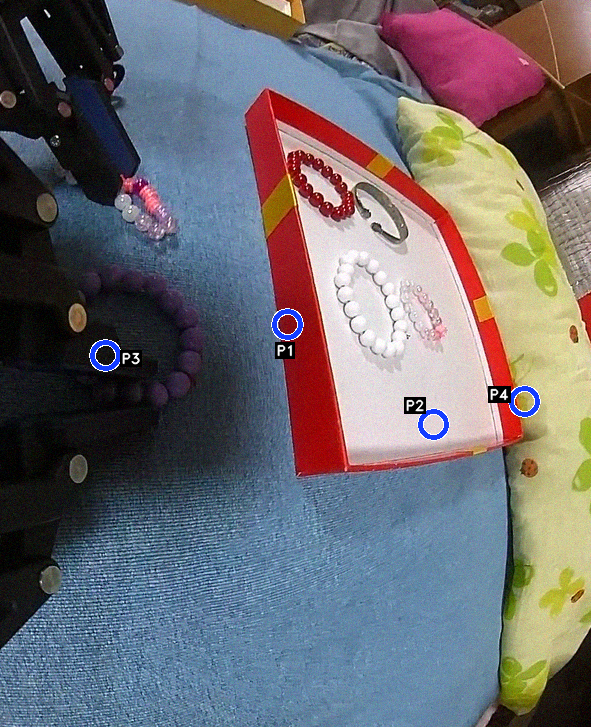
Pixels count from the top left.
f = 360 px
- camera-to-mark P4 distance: 0.299 m.
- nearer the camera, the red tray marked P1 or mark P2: The red tray marked P1.
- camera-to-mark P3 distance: 0.086 m.
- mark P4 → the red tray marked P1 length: 0.270 m.
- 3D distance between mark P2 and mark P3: 0.210 m.
